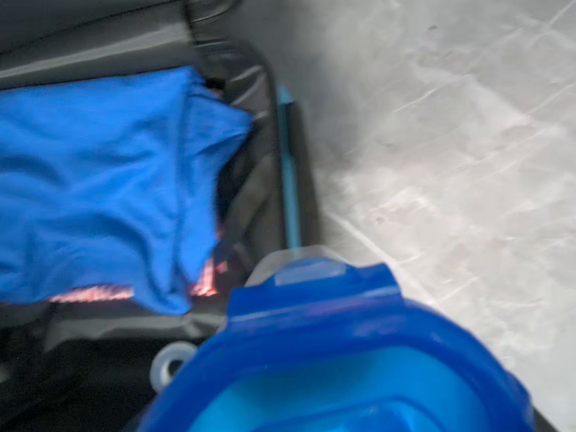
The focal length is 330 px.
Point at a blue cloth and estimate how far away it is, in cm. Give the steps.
Position in the image: (80, 168)
Opposite edges: (85, 286), (98, 79)
Size in the image = sqrt((98 - 85)^2 + (286 - 79)^2) = 207 px
Real size ≈ 20.6 cm
Distance from the camera = focal length * real size / size in the image = 330 * 20.6 / 207 = 32.8 cm
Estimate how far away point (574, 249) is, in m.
0.315
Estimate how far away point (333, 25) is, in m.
0.371
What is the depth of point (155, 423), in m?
0.065
